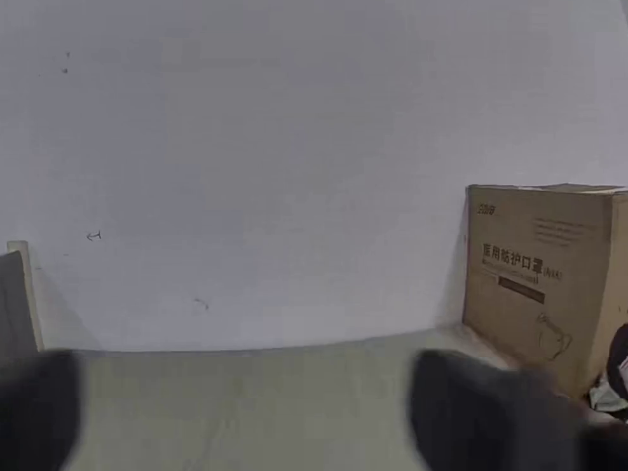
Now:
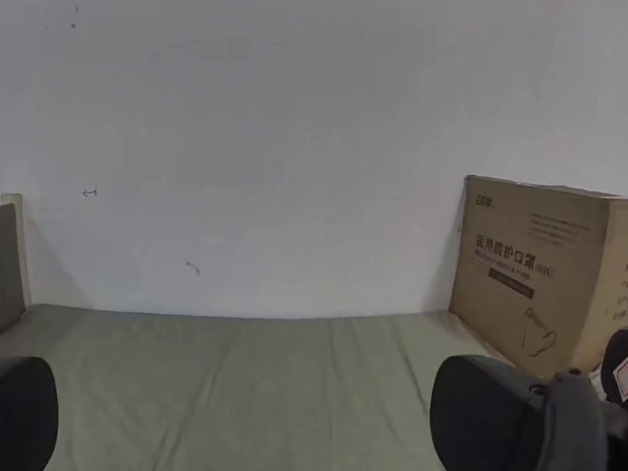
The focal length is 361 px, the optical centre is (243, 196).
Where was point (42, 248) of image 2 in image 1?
[51, 293]
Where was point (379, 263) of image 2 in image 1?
[387, 283]
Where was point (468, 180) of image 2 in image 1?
[470, 189]
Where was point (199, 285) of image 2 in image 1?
[209, 320]
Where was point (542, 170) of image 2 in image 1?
[543, 171]
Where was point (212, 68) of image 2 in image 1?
[205, 104]
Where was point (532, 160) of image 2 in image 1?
[532, 162]
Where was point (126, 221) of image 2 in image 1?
[132, 262]
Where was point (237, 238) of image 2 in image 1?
[243, 270]
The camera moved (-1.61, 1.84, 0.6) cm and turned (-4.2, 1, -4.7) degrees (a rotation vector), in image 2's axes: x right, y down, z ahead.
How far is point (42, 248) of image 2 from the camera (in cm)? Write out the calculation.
In image 1: (51, 293)
Lens distortion: too large to triangulate
Depth ≈ 108.4 cm
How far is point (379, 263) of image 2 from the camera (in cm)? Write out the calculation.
In image 1: (387, 283)
Lens distortion: too large to triangulate
Depth ≈ 112.3 cm
